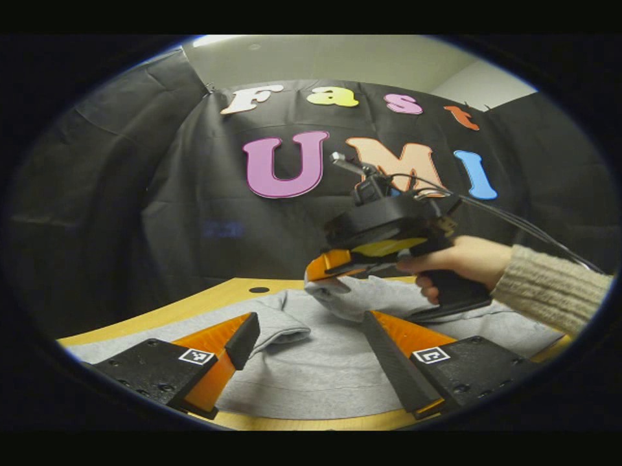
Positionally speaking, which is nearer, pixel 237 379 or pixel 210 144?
pixel 237 379

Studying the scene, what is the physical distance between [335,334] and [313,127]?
769mm

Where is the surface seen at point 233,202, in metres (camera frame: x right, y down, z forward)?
(-0.266, -0.118, 0.670)

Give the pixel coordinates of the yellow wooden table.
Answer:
(204,303)

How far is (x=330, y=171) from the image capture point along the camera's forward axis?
687 mm

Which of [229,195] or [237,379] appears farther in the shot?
[229,195]

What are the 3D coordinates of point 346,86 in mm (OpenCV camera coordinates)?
(164, -793, 738)

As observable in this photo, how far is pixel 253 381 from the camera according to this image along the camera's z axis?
125 mm

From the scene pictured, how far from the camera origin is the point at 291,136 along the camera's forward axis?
69.7 centimetres

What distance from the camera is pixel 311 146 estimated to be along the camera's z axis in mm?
685

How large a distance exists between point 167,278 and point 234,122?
752mm

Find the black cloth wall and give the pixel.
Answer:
(113, 194)

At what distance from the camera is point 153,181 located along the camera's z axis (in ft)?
2.168

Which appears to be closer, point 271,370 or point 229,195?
point 271,370

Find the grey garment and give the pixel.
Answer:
[321, 362]

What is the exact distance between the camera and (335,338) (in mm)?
223

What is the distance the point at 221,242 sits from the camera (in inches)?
26.03

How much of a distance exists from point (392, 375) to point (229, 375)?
0.088m

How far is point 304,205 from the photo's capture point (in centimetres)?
67.9

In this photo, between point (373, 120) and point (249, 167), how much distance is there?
1.779ft
